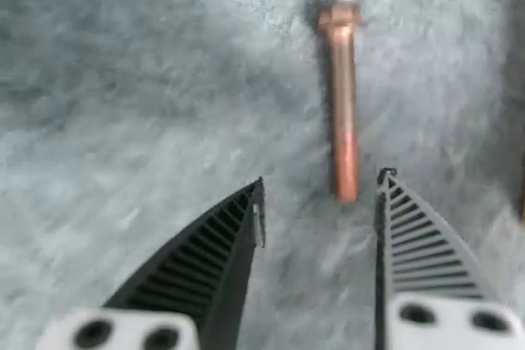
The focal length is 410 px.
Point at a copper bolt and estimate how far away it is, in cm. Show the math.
Position in the image: (338, 20)
Edges: (339, 2), (339, 198)
Apparent span = 198 - 2 = 196 px
Actual span ≈ 7.8 cm
Depth = focal length × actual span / apparent span = 410 × 7.8 / 196 = 16.3 cm
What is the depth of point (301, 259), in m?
0.171
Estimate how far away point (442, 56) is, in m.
0.186
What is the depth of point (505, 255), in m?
0.197
